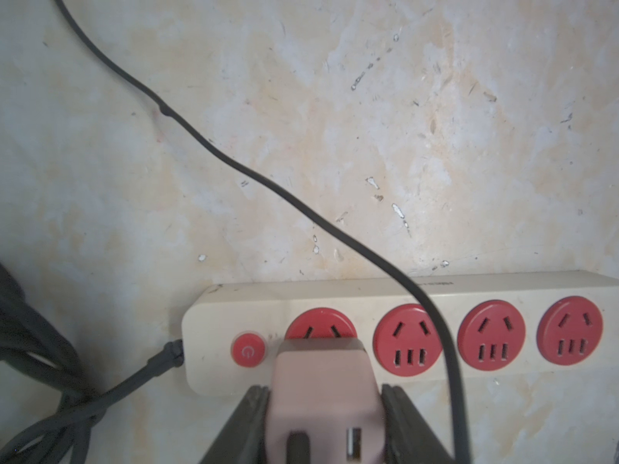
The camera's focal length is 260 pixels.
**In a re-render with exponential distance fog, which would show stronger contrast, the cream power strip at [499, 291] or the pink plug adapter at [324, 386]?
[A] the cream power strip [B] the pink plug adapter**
[B]

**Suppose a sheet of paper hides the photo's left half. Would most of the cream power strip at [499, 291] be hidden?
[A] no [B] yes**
[A]

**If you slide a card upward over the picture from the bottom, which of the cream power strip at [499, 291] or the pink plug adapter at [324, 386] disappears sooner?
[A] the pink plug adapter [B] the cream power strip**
[A]

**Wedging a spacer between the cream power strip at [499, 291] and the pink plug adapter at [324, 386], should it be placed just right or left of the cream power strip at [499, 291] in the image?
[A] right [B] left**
[B]

